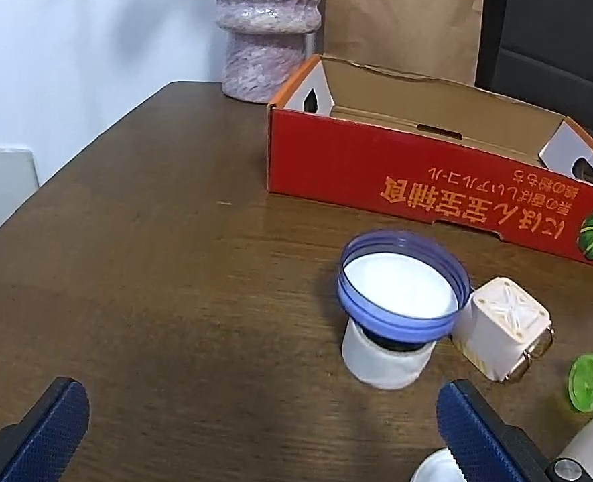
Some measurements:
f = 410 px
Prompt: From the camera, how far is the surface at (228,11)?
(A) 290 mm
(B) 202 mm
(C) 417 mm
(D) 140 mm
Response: (C)

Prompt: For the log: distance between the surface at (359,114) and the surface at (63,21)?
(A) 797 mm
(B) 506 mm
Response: (B)

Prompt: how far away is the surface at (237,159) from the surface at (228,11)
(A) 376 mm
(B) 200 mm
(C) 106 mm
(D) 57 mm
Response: (B)

